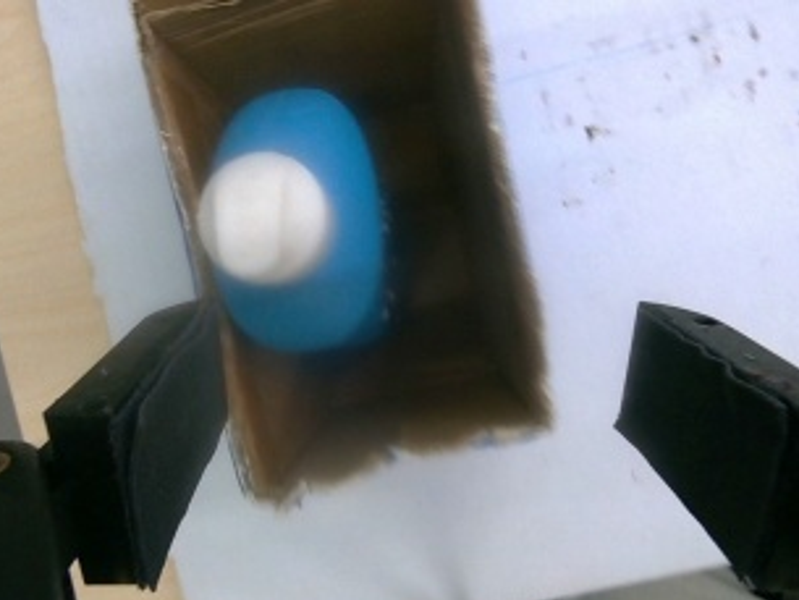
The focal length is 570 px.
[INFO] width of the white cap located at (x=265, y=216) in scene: 3.2 centimetres.
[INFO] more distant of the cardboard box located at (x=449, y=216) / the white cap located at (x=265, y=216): The cardboard box.
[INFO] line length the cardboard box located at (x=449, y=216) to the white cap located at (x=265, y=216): 20.6 centimetres.
